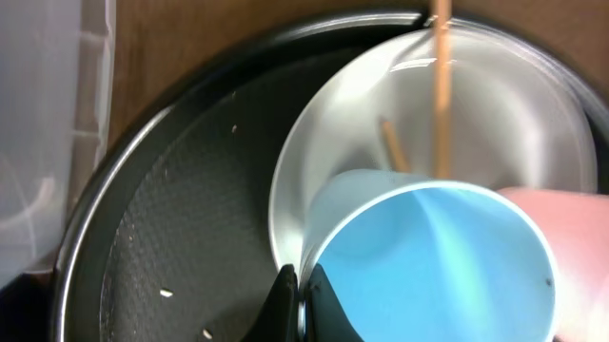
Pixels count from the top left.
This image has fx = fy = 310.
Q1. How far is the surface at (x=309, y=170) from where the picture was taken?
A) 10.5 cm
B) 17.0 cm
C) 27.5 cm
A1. B)

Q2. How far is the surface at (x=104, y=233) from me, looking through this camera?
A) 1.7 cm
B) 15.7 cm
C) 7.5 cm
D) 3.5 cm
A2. B)

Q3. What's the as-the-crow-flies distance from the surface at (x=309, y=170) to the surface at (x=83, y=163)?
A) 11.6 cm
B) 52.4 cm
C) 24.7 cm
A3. A)

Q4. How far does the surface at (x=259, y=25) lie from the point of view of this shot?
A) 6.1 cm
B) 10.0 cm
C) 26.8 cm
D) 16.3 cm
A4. D)

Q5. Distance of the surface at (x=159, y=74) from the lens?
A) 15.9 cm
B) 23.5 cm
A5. A)

